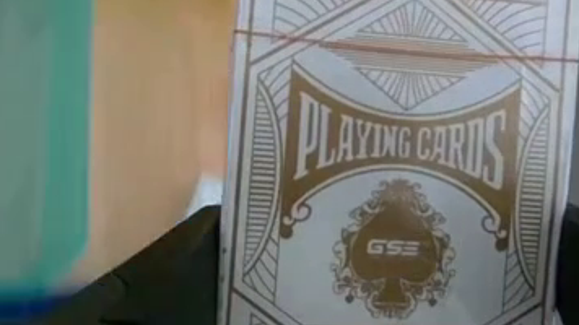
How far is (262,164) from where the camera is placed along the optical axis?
9.3 centimetres

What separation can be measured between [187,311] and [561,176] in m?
0.07

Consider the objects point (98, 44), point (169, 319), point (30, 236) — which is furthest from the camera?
point (98, 44)

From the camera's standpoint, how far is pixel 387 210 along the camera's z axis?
0.303 ft

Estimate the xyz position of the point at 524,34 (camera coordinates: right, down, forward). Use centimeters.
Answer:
(4.2, -2.3, 9.0)

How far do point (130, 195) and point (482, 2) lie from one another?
0.666 ft

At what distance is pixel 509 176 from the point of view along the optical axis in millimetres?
92

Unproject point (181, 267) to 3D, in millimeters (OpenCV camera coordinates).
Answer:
(-16, 16, 82)

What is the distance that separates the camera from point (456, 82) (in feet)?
0.30

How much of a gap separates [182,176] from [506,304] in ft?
0.67

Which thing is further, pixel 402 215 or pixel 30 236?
pixel 30 236

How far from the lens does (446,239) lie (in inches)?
3.64

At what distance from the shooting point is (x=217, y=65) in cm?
30.7

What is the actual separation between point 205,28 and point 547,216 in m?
0.26

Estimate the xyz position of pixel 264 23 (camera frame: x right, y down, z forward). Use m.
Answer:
(-0.004, -0.024, 0.092)

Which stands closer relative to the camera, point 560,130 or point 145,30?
point 560,130

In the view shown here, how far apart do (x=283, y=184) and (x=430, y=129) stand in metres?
0.03

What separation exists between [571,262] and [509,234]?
0.01m

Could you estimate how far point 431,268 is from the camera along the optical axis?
93 mm

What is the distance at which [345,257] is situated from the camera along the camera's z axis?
93 millimetres

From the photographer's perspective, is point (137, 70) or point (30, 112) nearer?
point (30, 112)

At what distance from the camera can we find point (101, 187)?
25.1 cm

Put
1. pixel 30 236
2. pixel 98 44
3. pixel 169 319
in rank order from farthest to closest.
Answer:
pixel 98 44 > pixel 30 236 > pixel 169 319
